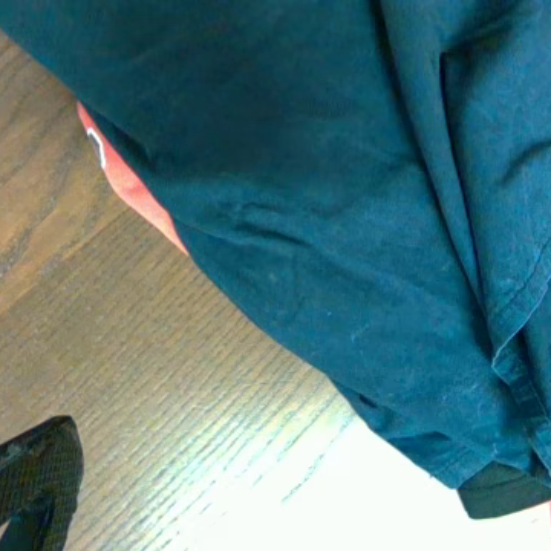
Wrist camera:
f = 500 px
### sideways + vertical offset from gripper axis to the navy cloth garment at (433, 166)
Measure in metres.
0.048 metres right, 0.024 metres up

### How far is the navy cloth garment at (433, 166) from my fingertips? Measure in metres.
~0.152 metres

